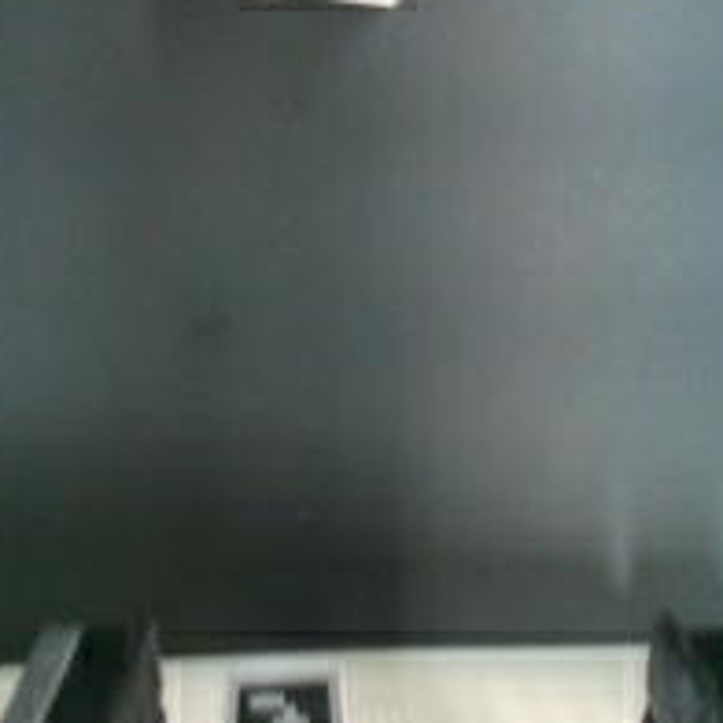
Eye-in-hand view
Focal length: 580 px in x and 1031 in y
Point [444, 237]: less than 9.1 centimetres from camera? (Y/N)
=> N.
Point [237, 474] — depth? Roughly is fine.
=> Its depth is about 13 centimetres.
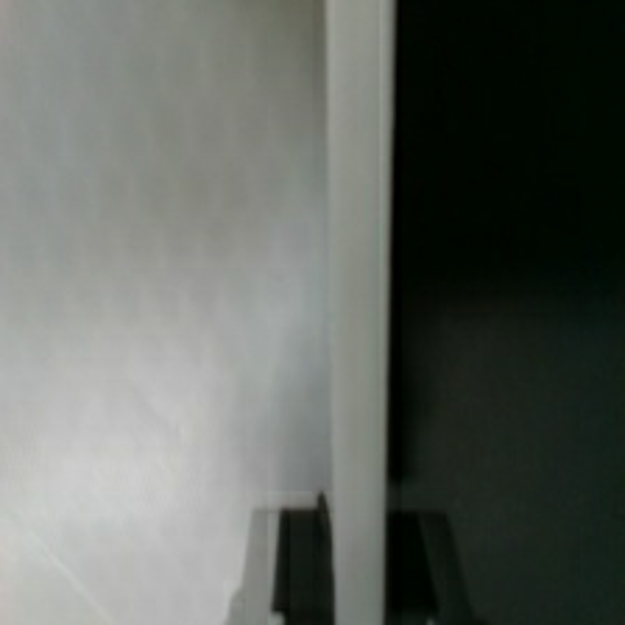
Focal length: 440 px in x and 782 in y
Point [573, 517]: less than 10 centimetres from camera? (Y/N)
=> N.
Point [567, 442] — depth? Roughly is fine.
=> Its depth is about 14 centimetres.
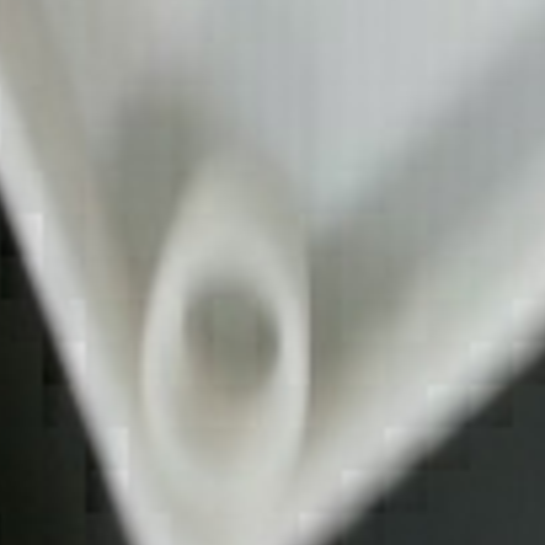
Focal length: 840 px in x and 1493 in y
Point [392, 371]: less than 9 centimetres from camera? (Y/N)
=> N.
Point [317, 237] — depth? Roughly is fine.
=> Its depth is about 19 centimetres.
